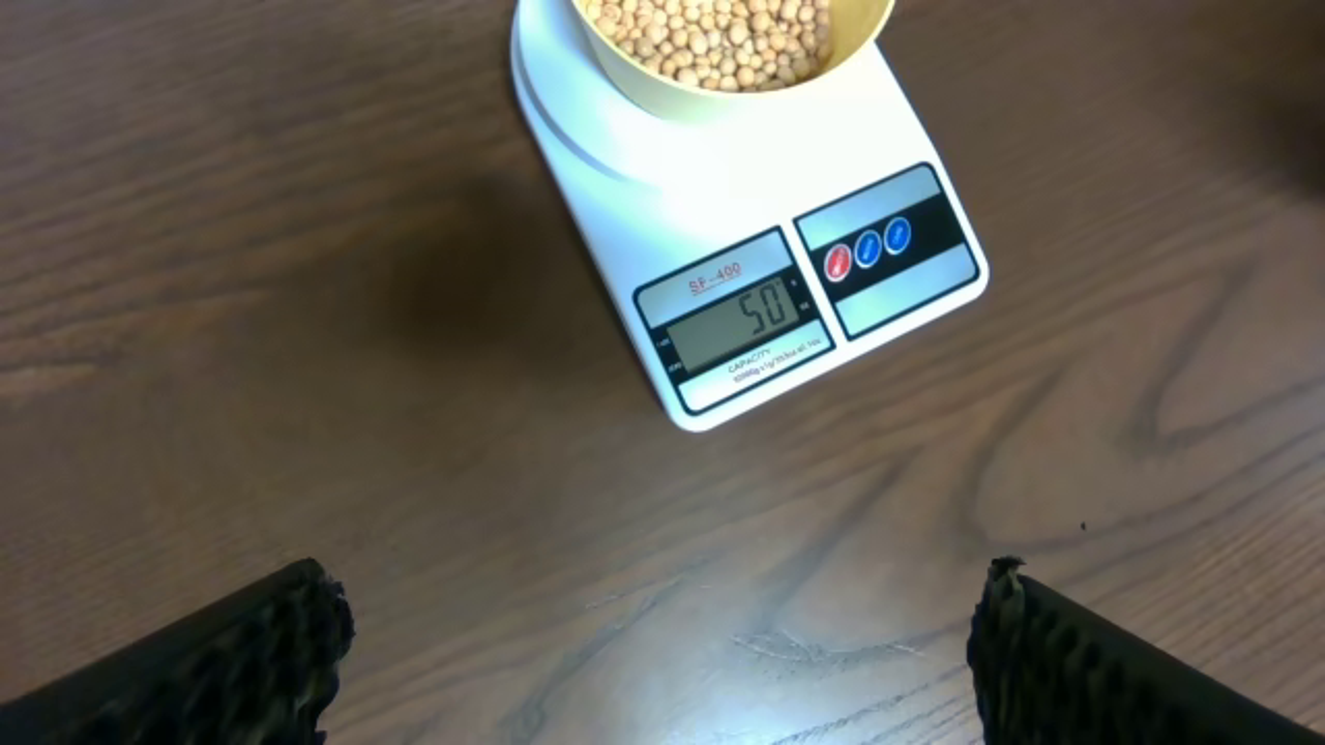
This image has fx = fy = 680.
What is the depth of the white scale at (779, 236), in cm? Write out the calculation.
Real size ≈ 15.1 cm
Edges: (579, 231), (895, 81)
Size in pixels = sqrt((895 - 579)^2 + (231 - 81)^2) = 350 px
Distance = focal length * real size / size in pixels = 680 * 15.1 / 350 = 29.3 cm
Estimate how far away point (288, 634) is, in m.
0.085
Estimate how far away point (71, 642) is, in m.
0.246
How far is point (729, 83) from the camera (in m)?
0.247
